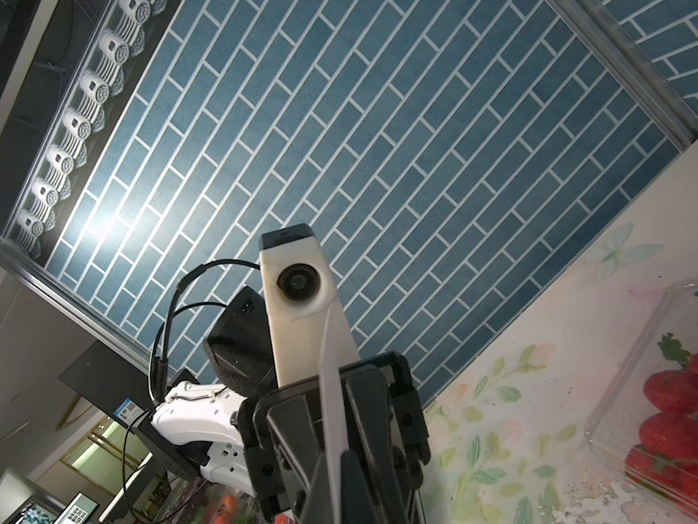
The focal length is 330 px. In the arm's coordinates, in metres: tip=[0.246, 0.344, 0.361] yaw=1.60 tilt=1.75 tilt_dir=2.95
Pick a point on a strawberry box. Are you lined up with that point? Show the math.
Strawberry box: at (640, 359)
Spot straight below the gripper: below the image
Gap right in the image ~ 0.153 m
Gap up in the image ~ 0.230 m
Image right, in the arm's axes = (cos(yaw), sin(yaw)) = (cos(1.60), sin(1.60)) = (-0.029, 1.000)
Image up, in the arm's axes = (-sin(yaw), cos(yaw)) = (-1.000, -0.029)
Move = gap right * image right + gap up * image up = 0.153 * (-0.029, 1.000) + 0.230 * (-1.000, -0.029) = (-0.234, 0.146) m
New position = tip + move = (0.246, 0.344) + (-0.234, 0.146) = (0.012, 0.490) m
Distance to move = sqrt((-0.234)**2 + 0.146**2) = 0.276 m
Lined up (within 0.02 m)? 0.276 >= 0.02, so no
